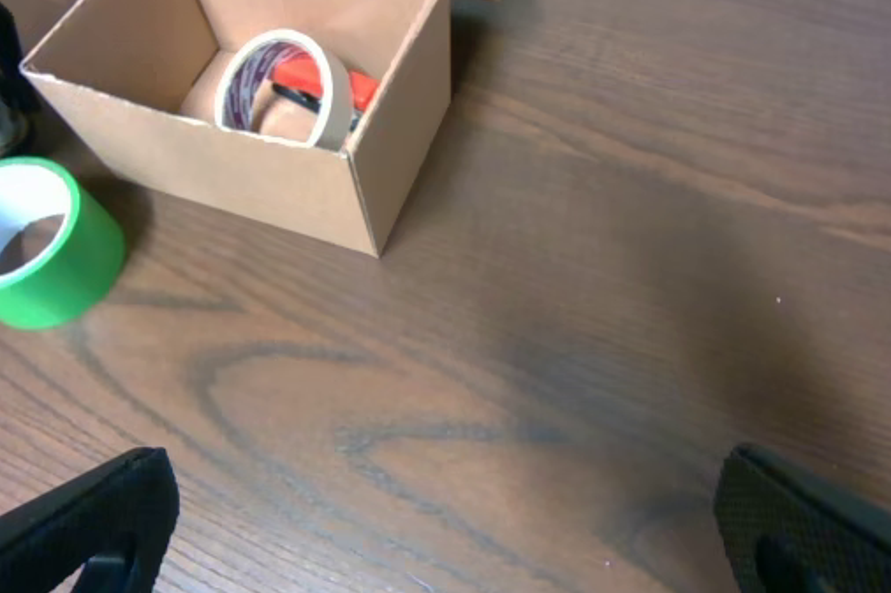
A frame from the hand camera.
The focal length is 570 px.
If the green tape roll must leave the photo by the nearest side, which way does it travel, left or right?
Options: left | right
-> left
If this photo were cut into a left photo and a right photo, which one, right or left, would the green tape roll mostly be missing from?
Options: right | left
-> right
